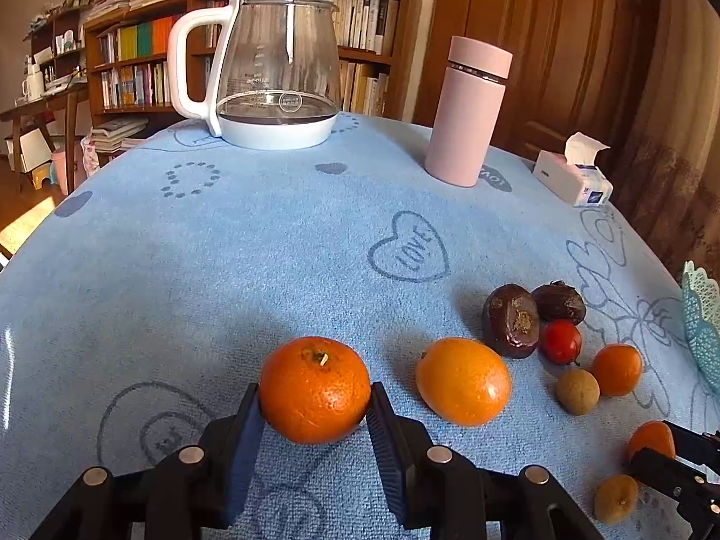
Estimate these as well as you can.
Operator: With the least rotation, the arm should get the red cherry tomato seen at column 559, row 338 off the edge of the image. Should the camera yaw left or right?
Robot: left
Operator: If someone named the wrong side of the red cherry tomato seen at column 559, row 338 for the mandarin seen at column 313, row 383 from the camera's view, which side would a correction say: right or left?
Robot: left
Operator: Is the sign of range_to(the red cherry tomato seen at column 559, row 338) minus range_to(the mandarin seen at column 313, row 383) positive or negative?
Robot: positive
